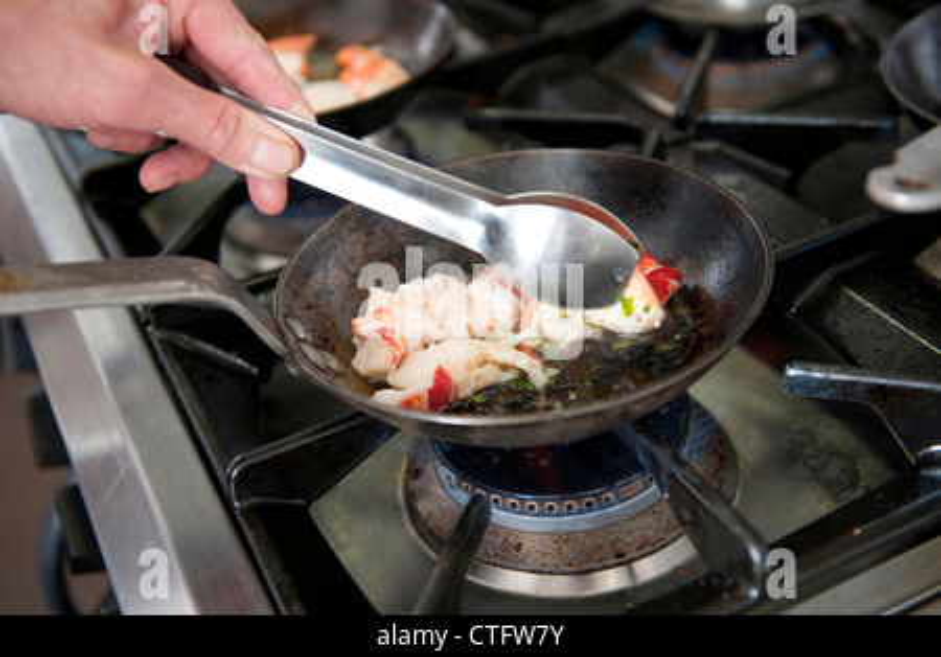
I need to know: is the burner cap near column 561, row 469 over 0.3 metres from the camera? (Y/N)
Answer: Y
I need to know: is the black frying pan near column 592, row 176 over 0.48 metres from the camera? (Y/N)
Answer: Y
I need to know: is the metal tongs over 0.3 metres from the camera? (Y/N)
Answer: Y
